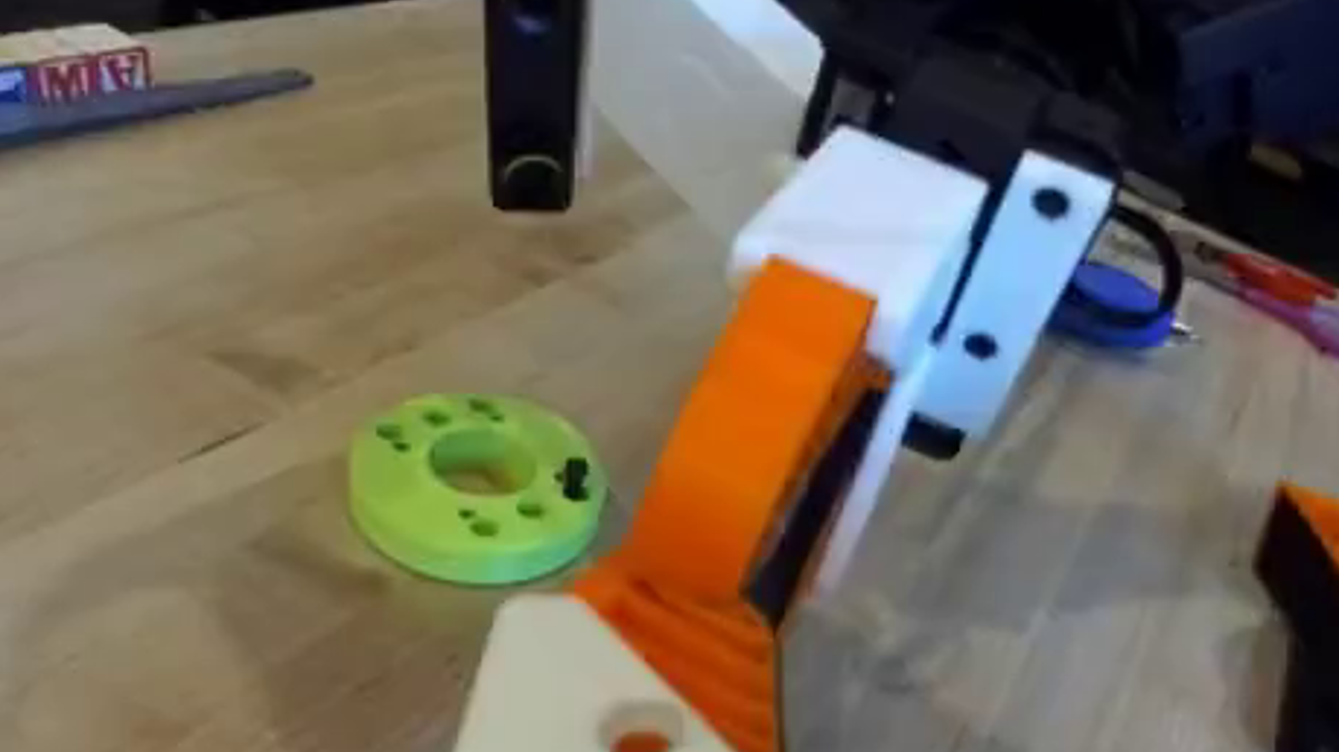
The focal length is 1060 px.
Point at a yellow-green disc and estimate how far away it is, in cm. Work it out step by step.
Pixel: (476, 470)
Edges: (352, 483), (605, 496)
Span in the image = √((605 - 352)² + (496 - 483)²) = 253 px
Real span ≈ 8.7 cm
Depth = focal length × real span / span in the image = 1060 × 8.7 / 253 = 36.5 cm
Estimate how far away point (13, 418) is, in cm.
36.6
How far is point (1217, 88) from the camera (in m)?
0.287
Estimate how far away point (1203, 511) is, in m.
0.538
